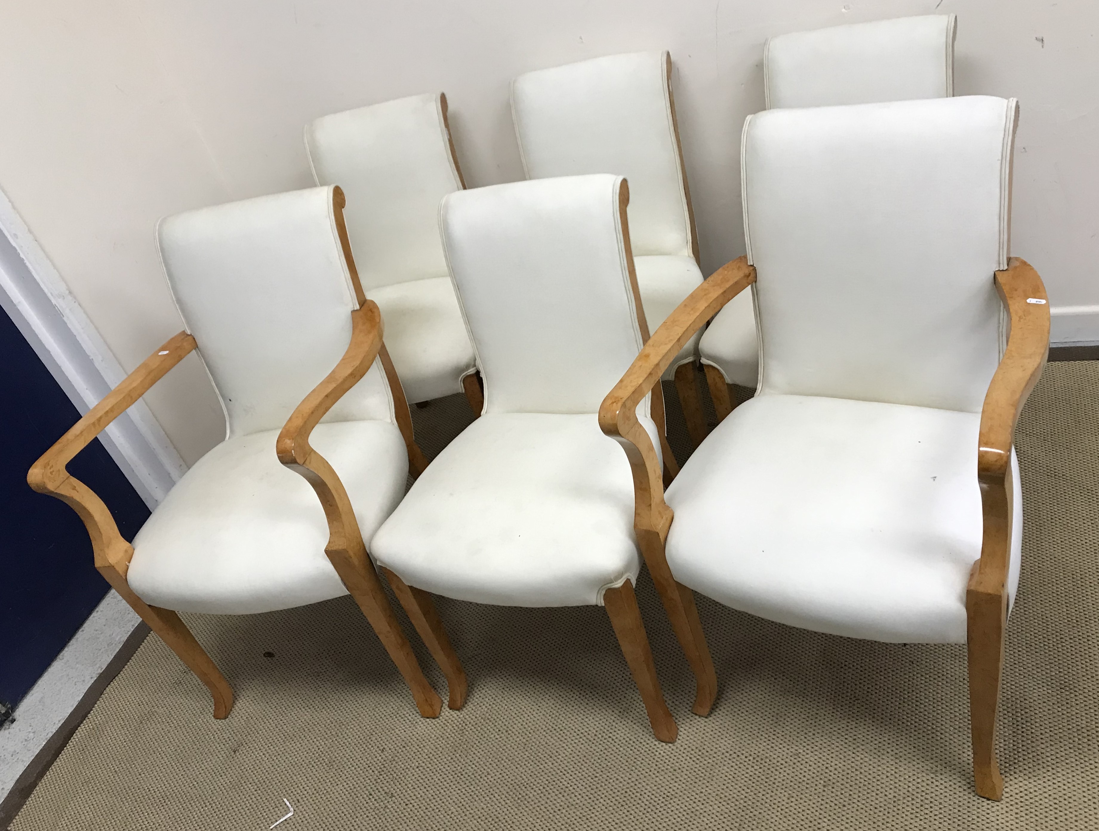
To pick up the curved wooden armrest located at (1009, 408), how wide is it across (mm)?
It measures about 49 millimetres.

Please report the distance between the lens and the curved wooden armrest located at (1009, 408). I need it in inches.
It's roughly 57.3 inches from the lens.

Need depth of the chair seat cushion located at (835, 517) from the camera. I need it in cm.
Around 162.0 centimetres.

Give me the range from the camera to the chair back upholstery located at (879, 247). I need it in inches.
About 69.4 inches from the camera.

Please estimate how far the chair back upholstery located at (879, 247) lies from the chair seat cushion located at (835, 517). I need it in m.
0.453 metres

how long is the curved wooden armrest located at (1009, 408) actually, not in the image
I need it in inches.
17.3 inches, roughly.

